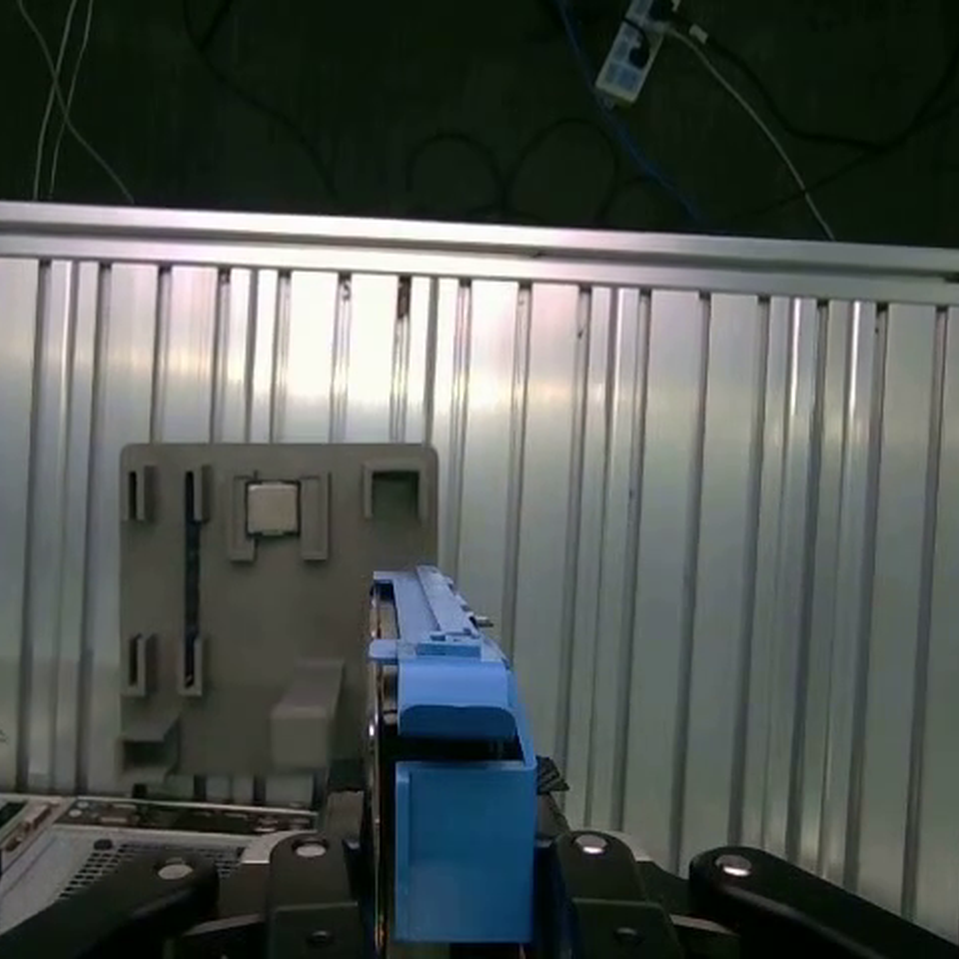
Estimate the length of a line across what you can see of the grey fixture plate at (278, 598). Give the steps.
Actual span ≈ 23.7 cm
Opposite edges: (272, 801), (279, 444)
Apparent span = √((279 − 272)² + (801 − 444)²) = 357 px
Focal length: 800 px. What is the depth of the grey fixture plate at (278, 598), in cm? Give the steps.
Depth = focal length × actual span / apparent span = 800 × 23.7 / 357 = 53.1 cm
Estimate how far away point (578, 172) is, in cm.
135.9
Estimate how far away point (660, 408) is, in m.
0.528
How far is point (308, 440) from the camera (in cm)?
52.6
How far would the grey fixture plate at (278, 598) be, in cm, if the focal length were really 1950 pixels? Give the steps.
Depth = focal length × actual span / apparent span = 1950 × 23.7 / 357 = 129.5 cm
